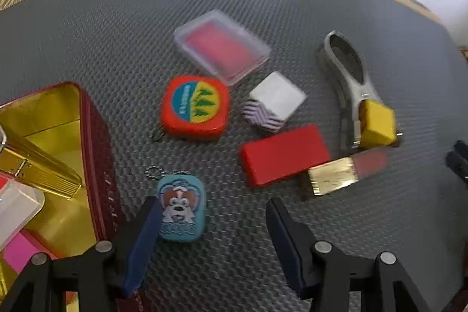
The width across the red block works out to 1.2 in.
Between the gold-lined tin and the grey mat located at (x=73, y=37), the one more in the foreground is the gold-lined tin.
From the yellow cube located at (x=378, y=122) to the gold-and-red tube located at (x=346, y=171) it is 2.0 in.
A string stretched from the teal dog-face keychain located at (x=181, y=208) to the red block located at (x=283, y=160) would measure 2.9 in.
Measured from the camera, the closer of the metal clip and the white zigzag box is the white zigzag box.
